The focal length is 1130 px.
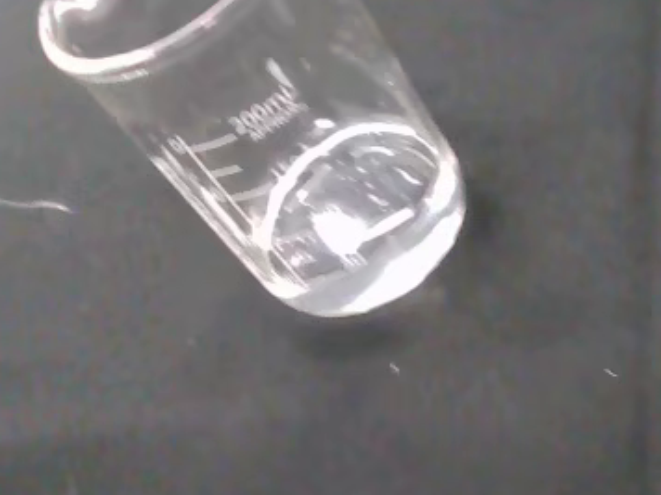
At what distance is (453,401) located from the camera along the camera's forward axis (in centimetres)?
26.7

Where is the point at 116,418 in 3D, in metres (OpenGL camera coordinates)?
(-0.059, -0.047, -0.319)

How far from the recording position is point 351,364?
0.29m

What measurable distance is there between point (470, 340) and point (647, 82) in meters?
0.09

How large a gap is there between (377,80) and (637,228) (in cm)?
7.3

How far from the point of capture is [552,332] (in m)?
0.27

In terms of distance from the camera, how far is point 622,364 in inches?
9.84

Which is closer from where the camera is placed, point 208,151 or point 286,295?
point 208,151

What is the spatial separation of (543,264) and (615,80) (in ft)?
0.20

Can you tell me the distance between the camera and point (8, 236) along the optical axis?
401 millimetres

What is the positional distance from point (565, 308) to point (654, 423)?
0.04 metres

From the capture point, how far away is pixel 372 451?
0.27m

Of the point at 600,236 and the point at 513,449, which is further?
the point at 600,236

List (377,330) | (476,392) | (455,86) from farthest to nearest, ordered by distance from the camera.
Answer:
(455,86) → (377,330) → (476,392)

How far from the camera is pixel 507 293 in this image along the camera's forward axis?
0.914 feet

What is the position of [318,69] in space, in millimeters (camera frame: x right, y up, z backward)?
(-3, 40, -255)

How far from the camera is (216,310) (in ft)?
1.07
